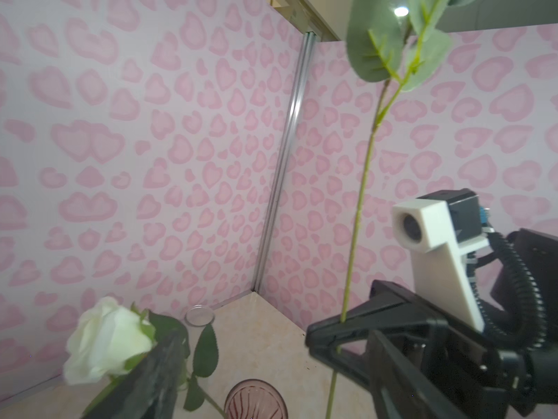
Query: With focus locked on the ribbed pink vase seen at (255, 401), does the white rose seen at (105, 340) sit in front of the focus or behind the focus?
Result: in front of the focus
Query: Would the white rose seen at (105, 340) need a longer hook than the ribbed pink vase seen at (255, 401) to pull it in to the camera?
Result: no
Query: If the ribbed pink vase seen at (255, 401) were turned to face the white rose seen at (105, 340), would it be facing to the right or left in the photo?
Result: left
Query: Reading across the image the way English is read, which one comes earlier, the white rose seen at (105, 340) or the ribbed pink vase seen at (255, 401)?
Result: the white rose
